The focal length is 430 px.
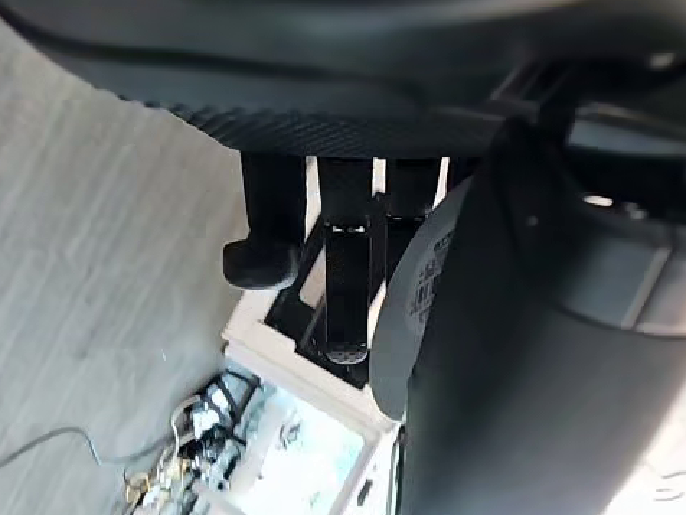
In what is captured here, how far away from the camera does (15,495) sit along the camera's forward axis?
1146 mm

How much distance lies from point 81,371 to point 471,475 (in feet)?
4.364

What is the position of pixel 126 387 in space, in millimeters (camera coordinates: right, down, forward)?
(-653, 396, 1357)

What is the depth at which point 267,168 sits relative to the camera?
5.22 inches

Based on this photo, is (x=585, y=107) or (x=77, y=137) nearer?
(x=585, y=107)

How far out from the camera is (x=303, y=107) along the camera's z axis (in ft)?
0.187

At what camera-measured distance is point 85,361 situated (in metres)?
1.166

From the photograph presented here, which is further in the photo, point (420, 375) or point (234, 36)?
point (420, 375)

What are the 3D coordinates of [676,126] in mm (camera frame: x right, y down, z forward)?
(34, -13, 41)

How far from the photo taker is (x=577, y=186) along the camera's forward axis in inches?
1.67

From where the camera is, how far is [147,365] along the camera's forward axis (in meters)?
1.407

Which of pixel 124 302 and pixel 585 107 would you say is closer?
pixel 585 107

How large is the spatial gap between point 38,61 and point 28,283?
1.403 ft

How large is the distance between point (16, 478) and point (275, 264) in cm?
138.0

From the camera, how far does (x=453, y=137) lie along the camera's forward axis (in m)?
0.078

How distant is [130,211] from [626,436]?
1171 millimetres

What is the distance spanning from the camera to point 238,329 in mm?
1642

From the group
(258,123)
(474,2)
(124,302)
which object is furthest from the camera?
(124,302)

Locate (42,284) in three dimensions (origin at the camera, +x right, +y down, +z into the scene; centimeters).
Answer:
(-62.5, 6.0, 96.6)

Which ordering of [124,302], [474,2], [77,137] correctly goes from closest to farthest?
1. [474,2]
2. [77,137]
3. [124,302]

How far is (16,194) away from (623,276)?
3.339 feet

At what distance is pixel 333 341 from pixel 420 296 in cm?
7.2

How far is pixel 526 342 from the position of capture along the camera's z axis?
0.150 ft
